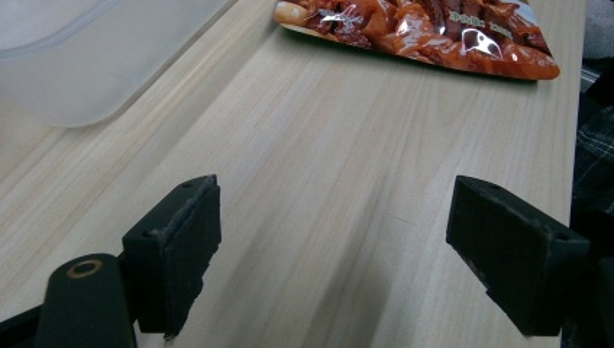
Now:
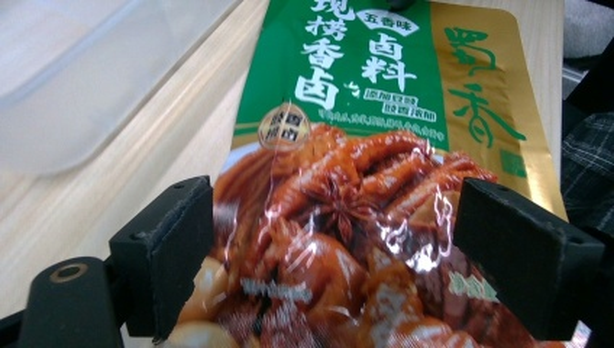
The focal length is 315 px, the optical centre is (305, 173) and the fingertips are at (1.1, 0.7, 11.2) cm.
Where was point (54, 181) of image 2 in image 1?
[80, 135]
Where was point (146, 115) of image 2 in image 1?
[168, 79]
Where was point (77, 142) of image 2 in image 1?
[103, 98]
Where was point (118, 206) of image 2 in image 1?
[139, 162]
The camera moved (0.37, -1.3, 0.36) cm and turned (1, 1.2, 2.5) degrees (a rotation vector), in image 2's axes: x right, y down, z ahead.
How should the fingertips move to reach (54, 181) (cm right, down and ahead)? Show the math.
Same point in image 1: (80, 135)
Lens distortion: small
Without the rotation = (80, 135) rotated by (-1, -1.2, -2.5) degrees = (69, 150)
Disparity in y = 150 - 181 = -31 px
Pixels from centre = 150 - 173 = -23 px
Depth = (focal length * move down - pixels from centre * move ahead) / disparity = (315 * (-1.3) - (-23) * 0.36) / (-31) = (-409.5 - (-8.28)) / (-31) = -401.22 / (-31) = 12.9 cm
Right of the camera ~ -10.4 cm
Down from the camera ~ 0.4 cm
Offset = (right, down, depth) - fingertips = (-10.4, 0.4, 12.9) - (1.1, 0.7, 11.2) = (-11.5, -0.3, 1.7) cm
Is that point where the fingertips would close? no
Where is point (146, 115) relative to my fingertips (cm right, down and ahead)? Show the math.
Same point in image 1: (168, 79)
Lens distortion: small
Without the rotation = (168, 79) rotated by (-1, -1.2, -2.5) degrees = (157, 90)
Disparity in y = 90 - 115 = -25 px
Pixels from centre = 90 - 173 = -83 px
Depth = (focal length * move down - pixels from centre * move ahead) / disparity = (315 * (-1.3) - (-83) * 0.36) / (-25) = (-409.5 - (-29.88)) / (-25) = -379.62 / (-25) = 15.2 cm
Right of the camera = (x - centre x) * depth / focal length = (146 - 305) * 15.2 / 315 = -7.7 cm
Down from the camera = (y - centre y) * depth / focal length = (115 - 173) * 15.2 / 315 = -2.8 cm
Offset = (right, down, depth) - fingertips = (-7.7, -2.8, 15.2) - (1.1, 0.7, 11.2) = (-8.8, -3.5, 4.0) cm
Is that point where the fingertips would close? no
